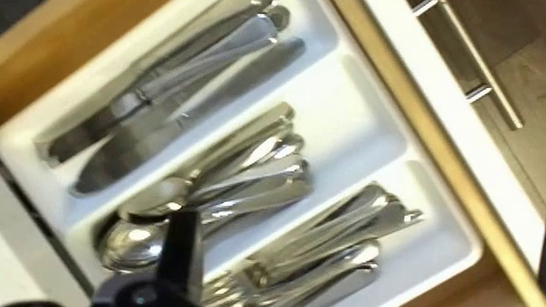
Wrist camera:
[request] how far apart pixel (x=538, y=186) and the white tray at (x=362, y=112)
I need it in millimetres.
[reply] about 860 mm
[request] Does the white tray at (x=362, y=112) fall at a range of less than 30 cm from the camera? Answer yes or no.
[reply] no
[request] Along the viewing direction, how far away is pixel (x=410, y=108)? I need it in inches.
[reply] about 17.6 in
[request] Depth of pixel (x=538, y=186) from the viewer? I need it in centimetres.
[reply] about 123.3 cm
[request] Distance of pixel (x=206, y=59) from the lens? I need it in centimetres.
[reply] about 50.4 cm
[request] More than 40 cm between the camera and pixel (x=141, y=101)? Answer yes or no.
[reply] yes
